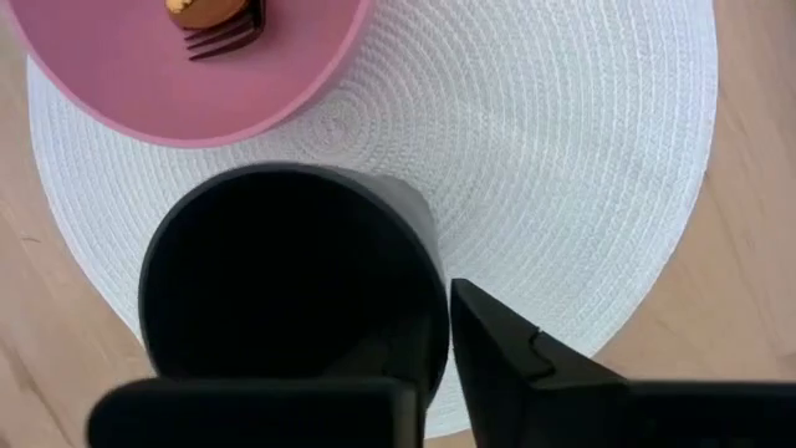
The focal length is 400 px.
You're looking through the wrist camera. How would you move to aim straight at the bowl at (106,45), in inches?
For the TCP to aim directly at the bowl, the required in-plane correction is 5.5 inches left and 2.7 inches up.
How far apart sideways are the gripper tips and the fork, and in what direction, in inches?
The off-center distance of the fork from the gripper centerline is 3.3 inches left.
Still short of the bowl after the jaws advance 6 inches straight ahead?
nope
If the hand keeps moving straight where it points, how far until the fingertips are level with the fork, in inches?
The forward offset of the fork from the gripper's fingertips along the tool axis is 4.4 inches.
